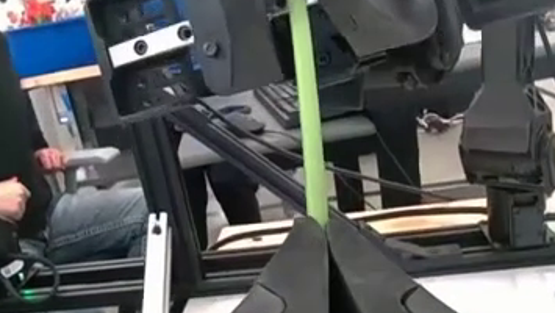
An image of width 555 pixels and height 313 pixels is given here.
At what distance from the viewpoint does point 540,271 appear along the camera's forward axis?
493mm

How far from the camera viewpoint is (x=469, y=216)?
0.594 m

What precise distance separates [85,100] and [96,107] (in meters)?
0.069

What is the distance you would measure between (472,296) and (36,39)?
1956 millimetres

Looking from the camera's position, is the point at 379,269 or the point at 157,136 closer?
the point at 379,269

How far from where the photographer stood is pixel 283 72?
0.178 meters

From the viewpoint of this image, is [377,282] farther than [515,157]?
No

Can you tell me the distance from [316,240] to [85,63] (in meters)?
2.114

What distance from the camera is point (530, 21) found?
458 millimetres

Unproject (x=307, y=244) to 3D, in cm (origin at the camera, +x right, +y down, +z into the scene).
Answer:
(0.5, 1.6, 9.0)

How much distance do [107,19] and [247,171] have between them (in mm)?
298

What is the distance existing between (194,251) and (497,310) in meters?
0.299

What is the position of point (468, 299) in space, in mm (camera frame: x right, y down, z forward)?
(178, 133, 470)

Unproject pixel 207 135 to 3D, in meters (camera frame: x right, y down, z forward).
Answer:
(-0.068, -0.020, 0.489)

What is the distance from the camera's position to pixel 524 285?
1.561 feet

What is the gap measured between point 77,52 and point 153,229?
67.04 inches

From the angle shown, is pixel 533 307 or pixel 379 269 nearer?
pixel 379 269

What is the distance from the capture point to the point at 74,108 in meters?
2.674

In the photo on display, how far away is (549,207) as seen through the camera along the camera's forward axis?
549 mm

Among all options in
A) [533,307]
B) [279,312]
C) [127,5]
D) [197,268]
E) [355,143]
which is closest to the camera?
[279,312]

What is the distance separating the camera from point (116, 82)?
0.209 m

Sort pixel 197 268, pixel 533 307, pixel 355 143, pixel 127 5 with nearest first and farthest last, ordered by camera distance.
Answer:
pixel 127 5 < pixel 533 307 < pixel 197 268 < pixel 355 143

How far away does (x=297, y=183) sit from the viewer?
19.80 inches
